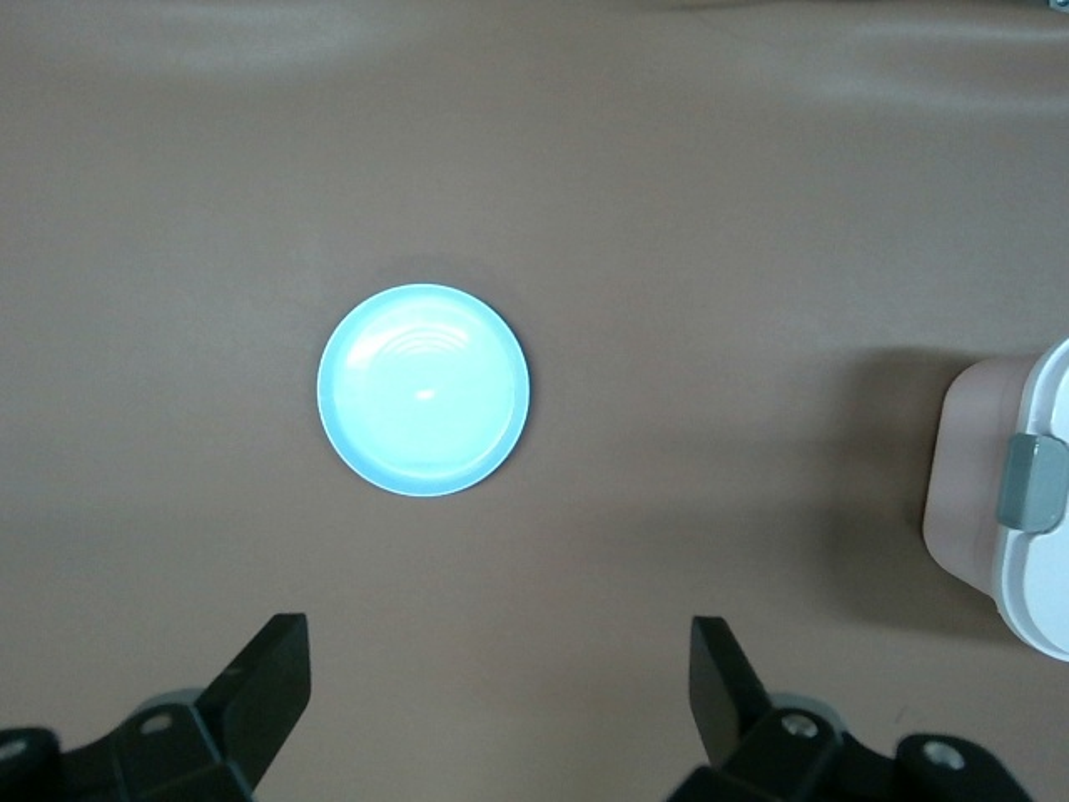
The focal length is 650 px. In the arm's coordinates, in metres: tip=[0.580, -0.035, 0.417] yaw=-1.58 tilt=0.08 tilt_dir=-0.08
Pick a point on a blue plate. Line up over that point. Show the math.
Blue plate: at (425, 383)
Spot straight below the gripper: (527, 471)
Offset right in the image ≈ -0.089 m
Offset up in the image ≈ 0.081 m
Image right, in the arm's axes = (cos(yaw), sin(yaw)) = (cos(-1.58), sin(-1.58)) = (-0.009, -1.000)
Image up, in the arm's axes = (-sin(yaw), cos(yaw)) = (1.000, -0.009)
Move = offset right * image right + offset up * image up = -0.089 * (-0.009, -1.000) + 0.081 * (1.000, -0.009) = (0.082, 0.088) m
New position = tip + move = (0.580, -0.035) + (0.082, 0.088) = (0.662, 0.053) m
Length of the move = sqrt(0.082^2 + 0.088^2) = 0.120 m
Lined up already (within 0.02 m)? 0.120 >= 0.02, so no
